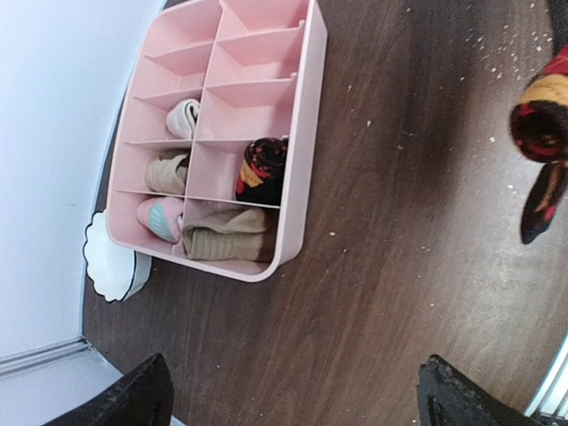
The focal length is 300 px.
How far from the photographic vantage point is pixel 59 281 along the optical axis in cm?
44.6

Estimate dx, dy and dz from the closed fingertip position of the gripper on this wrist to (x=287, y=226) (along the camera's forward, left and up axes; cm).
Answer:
(15.2, 0.5, 4.9)

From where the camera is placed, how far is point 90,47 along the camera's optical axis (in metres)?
0.362

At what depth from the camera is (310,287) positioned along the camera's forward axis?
0.315m

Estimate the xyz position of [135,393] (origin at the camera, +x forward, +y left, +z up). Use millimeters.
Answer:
(69, 45, -50)

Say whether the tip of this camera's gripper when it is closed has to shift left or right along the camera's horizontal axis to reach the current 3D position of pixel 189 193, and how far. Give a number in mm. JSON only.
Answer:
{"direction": "left", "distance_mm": 106}

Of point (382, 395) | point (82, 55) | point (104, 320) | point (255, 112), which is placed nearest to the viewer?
point (382, 395)

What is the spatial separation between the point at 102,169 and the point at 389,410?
0.581 metres

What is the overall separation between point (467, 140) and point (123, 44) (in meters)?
0.554

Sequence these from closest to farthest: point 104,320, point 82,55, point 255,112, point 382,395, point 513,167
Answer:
point 513,167
point 382,395
point 255,112
point 82,55
point 104,320

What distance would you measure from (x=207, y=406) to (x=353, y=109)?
43.7 cm

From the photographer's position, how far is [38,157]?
354mm

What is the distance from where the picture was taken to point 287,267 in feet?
1.062

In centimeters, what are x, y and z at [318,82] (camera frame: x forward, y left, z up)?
(28.7, -2.8, 14.5)

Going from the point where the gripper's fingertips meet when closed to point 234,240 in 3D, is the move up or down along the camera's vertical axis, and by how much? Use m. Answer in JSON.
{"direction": "up", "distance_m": 0.035}

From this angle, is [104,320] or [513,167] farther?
[104,320]

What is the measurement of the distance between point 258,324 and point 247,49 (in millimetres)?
320

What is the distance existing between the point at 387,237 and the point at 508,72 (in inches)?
9.01

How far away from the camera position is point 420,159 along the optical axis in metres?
0.274

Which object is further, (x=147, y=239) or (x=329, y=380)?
(x=147, y=239)

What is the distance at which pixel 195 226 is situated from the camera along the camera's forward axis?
0.909ft

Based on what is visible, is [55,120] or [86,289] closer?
[55,120]

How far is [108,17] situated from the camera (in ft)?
1.185

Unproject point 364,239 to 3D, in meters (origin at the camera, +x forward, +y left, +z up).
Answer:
(0.295, -0.073, -0.017)

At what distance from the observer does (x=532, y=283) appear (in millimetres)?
230

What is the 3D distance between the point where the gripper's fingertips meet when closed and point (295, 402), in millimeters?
280

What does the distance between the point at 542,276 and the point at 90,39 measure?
0.698 m
